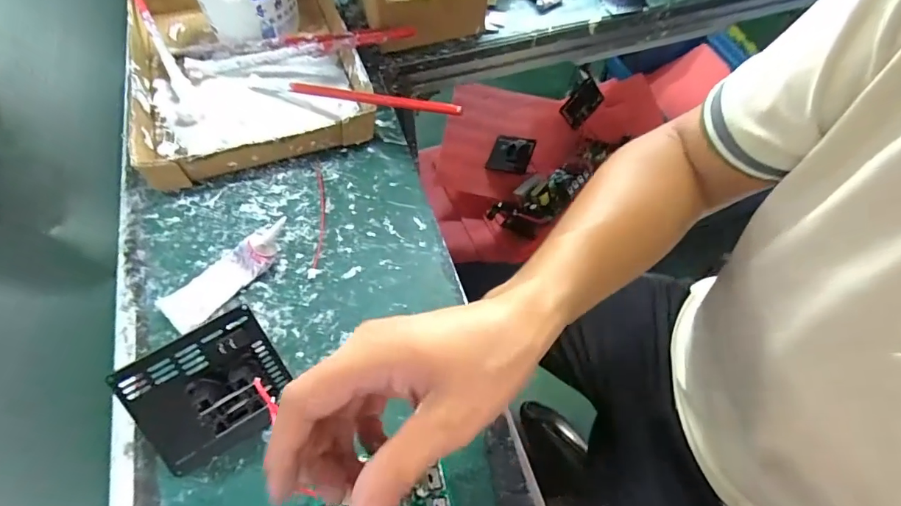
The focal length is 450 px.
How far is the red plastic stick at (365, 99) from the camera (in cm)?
46.5
